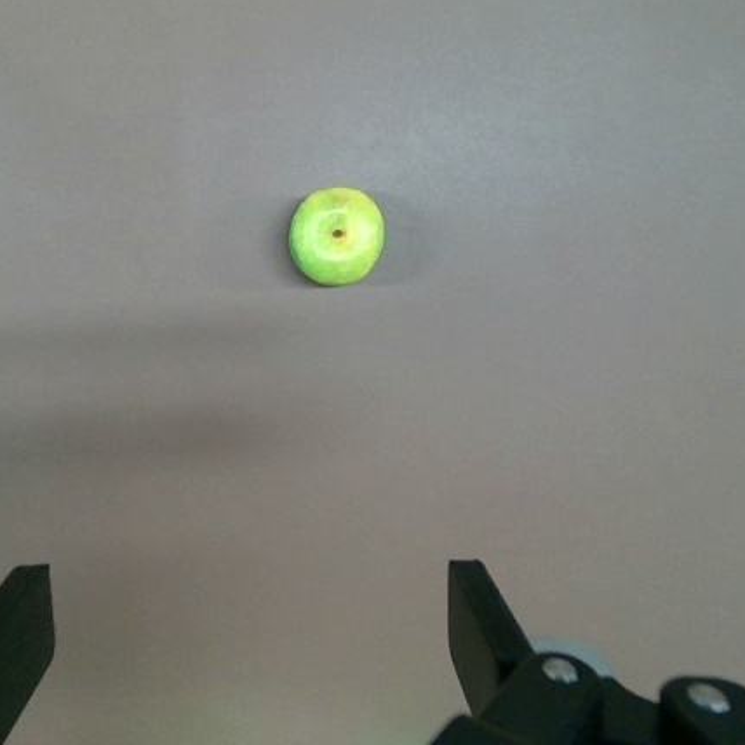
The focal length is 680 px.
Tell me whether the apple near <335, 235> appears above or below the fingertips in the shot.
above
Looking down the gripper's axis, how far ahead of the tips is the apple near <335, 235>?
36.9 cm
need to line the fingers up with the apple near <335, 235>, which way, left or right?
right
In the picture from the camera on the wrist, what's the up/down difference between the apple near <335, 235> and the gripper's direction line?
up by 9.0 cm
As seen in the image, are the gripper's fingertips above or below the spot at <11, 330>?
below
